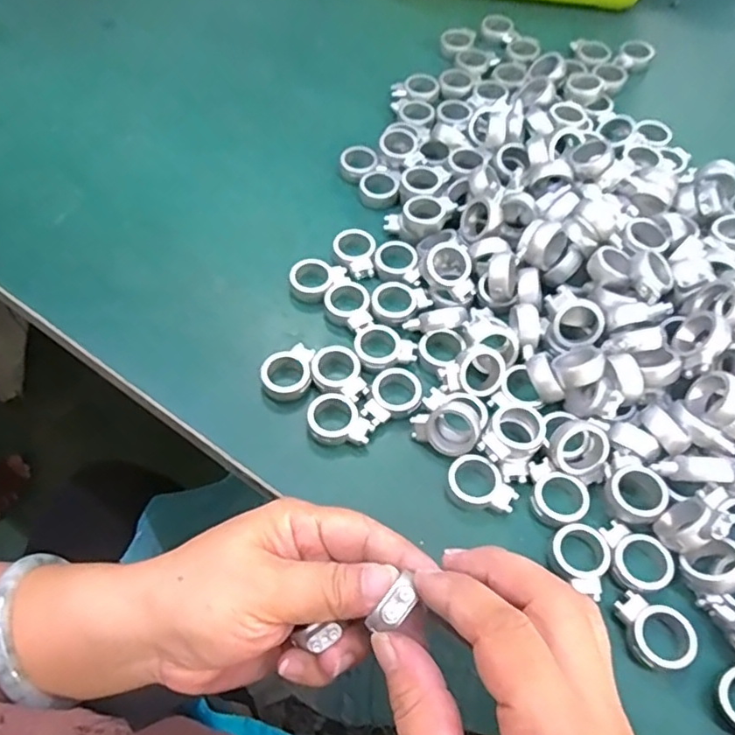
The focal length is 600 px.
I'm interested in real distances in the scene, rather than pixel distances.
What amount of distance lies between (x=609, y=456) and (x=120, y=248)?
0.994 feet

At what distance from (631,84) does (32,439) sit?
1.042 metres

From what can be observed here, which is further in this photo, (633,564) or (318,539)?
(633,564)

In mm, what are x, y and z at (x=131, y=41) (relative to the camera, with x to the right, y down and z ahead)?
(-185, -252, 489)

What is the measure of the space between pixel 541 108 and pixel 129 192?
28.0cm

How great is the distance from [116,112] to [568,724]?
0.463 m

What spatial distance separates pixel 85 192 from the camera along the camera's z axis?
40.1 centimetres

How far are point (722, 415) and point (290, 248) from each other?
0.817ft

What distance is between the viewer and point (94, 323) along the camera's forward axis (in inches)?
13.43

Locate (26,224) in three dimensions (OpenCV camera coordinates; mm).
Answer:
(-212, -88, 375)

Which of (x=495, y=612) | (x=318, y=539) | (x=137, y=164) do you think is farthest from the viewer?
(x=137, y=164)

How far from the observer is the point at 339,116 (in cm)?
44.9

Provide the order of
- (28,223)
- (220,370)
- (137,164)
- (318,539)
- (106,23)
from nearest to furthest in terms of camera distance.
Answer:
1. (318,539)
2. (220,370)
3. (28,223)
4. (137,164)
5. (106,23)

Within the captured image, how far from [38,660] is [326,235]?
0.898 feet

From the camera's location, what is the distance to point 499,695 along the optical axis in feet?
0.571

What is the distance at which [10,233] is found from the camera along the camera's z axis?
14.64 inches

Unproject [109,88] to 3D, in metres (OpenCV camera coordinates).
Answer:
(-0.191, -0.204, 0.458)

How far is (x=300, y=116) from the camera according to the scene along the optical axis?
44.9 cm

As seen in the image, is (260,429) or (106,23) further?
(106,23)

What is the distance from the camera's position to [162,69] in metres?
0.469

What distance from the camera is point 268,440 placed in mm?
307

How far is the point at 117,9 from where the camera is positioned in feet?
1.696

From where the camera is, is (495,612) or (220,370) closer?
(495,612)
